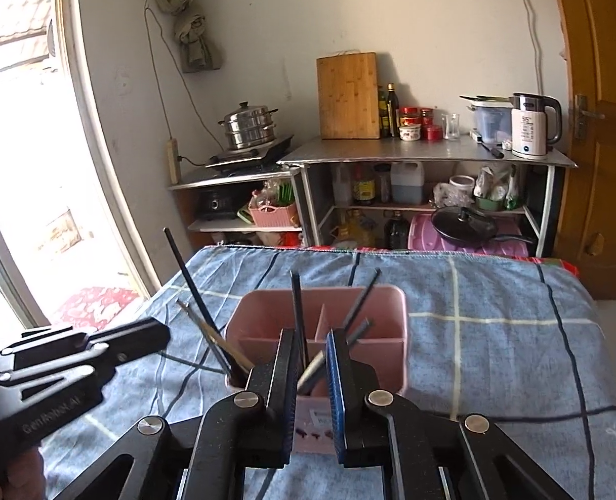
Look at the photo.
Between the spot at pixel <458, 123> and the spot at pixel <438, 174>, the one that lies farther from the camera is the spot at pixel <438, 174>.
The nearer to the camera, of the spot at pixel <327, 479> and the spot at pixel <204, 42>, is the spot at pixel <327, 479>.
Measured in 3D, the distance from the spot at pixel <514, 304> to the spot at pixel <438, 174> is 4 feet.
